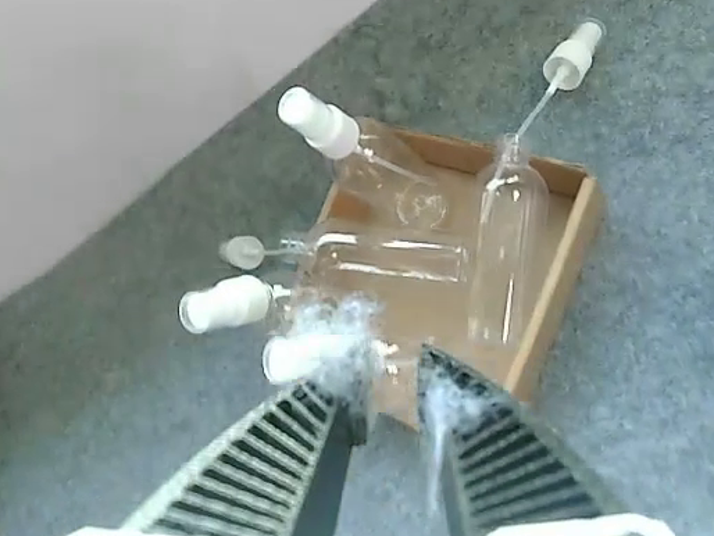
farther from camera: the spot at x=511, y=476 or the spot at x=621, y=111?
the spot at x=621, y=111
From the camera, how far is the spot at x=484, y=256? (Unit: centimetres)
36.7 centimeters
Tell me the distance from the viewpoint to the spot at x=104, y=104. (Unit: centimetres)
46.3 centimeters
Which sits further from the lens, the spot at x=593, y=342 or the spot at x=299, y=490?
the spot at x=593, y=342
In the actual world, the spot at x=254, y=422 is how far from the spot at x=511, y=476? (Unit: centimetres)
4.3 centimeters
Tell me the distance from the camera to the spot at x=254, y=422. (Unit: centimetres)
10.7 centimeters
